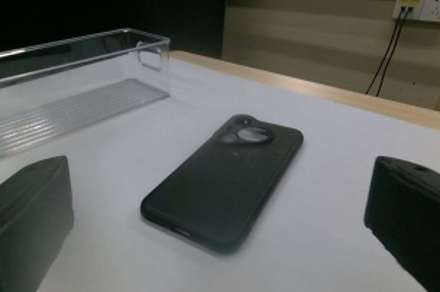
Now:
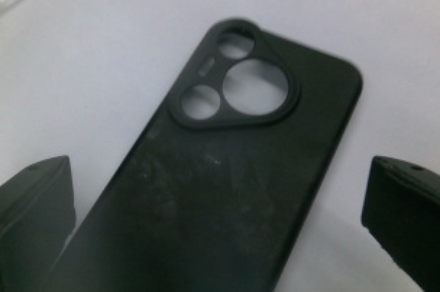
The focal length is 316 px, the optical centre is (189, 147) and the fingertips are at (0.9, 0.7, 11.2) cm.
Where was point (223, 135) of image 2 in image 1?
[239, 147]
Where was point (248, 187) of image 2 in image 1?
[252, 161]
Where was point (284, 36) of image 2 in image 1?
[265, 120]
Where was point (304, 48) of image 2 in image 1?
[275, 125]
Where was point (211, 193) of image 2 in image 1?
[234, 163]
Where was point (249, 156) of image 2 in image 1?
[252, 153]
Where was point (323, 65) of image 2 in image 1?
[283, 128]
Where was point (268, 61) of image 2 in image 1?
[258, 127]
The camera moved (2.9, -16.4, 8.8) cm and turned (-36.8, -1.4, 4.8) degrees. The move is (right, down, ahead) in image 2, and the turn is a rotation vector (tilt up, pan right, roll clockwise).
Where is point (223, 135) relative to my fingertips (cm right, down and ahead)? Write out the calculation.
Match in image 1: (239, 147)
Lens distortion: small
With the camera's turn undone = (239, 147) rotated by (36.8, 1.4, -4.8) degrees = (251, -96)
Shift in y = -96 − 135 = -231 px
Pixels from centre = -96 − 147 = -243 px
Depth = (focal length × move down − pixels from centre × move ahead) ÷ shift = (316 × (-16.4) − (-243) × 8.8) ÷ (-231) = (-5182.4 − (-2138.4)) ÷ (-231) = -3044 ÷ (-231) = 13.2 cm
Right of the camera = (x − centre x) × depth ÷ focal length = (223 − 189) × 13.2 ÷ 316 = 1.4 cm
Down from the camera = (y − centre y) × depth ÷ focal length = (135 − 147) × 13.2 ÷ 316 = -0.5 cm
Offset = (right, down, depth) − fingertips = (1.4, -0.5, 13.2) − (0.9, 0.7, 11.2) = (0.5, -1.2, 2.0) cm
Between the fingers? no
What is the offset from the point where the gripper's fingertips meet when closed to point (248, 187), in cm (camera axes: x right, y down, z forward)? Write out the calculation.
Match in image 1: (252, 161)
Lens distortion: small
With the camera's turn undone = (252, 161) rotated by (36.8, 1.4, -4.8) degrees = (266, -76)
Shift in y = -76 − 187 = -263 px
Pixels from centre = -76 − 147 = -223 px
Depth = (focal length × move down − pixels from centre × move ahead) ÷ shift = (316 × (-16.4) − (-223) × 8.8) ÷ (-263) = (-5182.4 − (-1962.4)) ÷ (-263) = -3220 ÷ (-263) = 12.2 cm
Right of the camera = (x − centre x) × depth ÷ focal length = (248 − 189) × 12.2 ÷ 316 = 2.3 cm
Down from the camera = (y − centre y) × depth ÷ focal length = (187 − 147) × 12.2 ÷ 316 = 1.5 cm
Offset = (right, down, depth) − fingertips = (2.3, 1.5, 12.2) − (0.9, 0.7, 11.2) = (1.4, 0.8, 1.0) cm
Between the fingers? maybe
